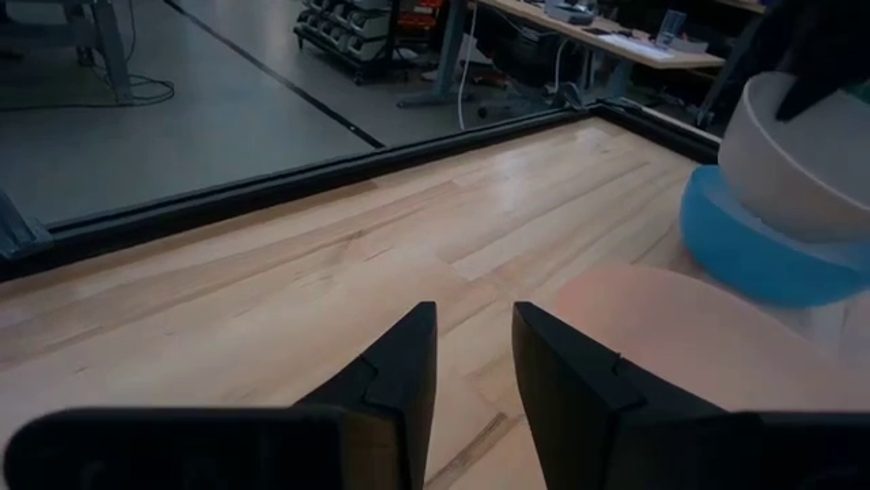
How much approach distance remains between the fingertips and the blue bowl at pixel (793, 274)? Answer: Roughly 20.7 cm
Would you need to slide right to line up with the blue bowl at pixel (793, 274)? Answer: Yes
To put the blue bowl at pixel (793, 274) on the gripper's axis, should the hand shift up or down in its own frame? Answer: Down
